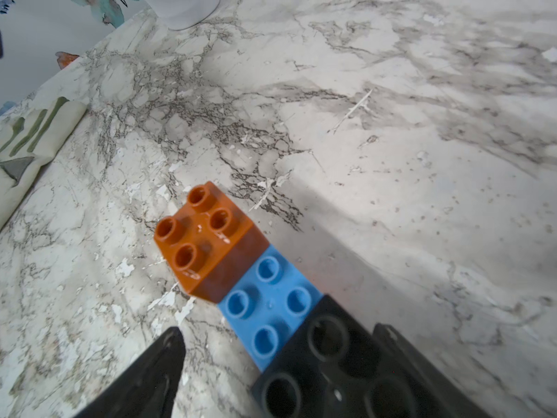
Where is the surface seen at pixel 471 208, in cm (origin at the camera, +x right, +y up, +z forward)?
(9.7, 0.0, 12.0)

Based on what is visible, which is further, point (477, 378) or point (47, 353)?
point (47, 353)

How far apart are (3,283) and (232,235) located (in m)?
0.25

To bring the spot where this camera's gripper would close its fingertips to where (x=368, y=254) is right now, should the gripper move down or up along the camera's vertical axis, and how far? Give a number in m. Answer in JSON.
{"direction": "up", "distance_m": 0.028}

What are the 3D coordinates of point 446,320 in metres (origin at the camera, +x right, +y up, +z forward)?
(0.072, -0.045, 0.102)

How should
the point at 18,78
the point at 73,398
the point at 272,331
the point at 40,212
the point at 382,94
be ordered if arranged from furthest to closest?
the point at 18,78, the point at 40,212, the point at 382,94, the point at 73,398, the point at 272,331

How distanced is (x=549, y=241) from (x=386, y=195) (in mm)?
67

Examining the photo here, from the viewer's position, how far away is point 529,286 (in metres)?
0.10

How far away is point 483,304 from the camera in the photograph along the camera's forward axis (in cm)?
10.1

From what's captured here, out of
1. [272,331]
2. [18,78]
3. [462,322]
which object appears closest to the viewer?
[272,331]

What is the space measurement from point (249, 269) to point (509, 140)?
153mm

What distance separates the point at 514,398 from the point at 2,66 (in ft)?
2.42

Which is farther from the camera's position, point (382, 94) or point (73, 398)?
point (382, 94)

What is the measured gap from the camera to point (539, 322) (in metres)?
0.09

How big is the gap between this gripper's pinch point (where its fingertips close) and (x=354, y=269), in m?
0.05

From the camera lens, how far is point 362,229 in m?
0.13

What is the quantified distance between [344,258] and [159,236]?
0.09 m

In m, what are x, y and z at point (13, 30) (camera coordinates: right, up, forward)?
(-0.471, 0.295, 0.400)

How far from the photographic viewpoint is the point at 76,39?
45.4 cm

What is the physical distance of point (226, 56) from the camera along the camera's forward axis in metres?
0.26

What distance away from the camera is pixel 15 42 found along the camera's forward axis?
40.8cm

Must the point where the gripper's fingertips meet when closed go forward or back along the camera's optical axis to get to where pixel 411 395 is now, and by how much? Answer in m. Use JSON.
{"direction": "back", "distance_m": 0.030}

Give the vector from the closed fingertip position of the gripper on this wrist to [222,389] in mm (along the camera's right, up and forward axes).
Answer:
(-26, -31, 17)

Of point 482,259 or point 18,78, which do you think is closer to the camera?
point 482,259

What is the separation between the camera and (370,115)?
0.17 m

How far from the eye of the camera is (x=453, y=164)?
0.435 ft

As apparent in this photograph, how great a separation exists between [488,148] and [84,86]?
48.3 cm
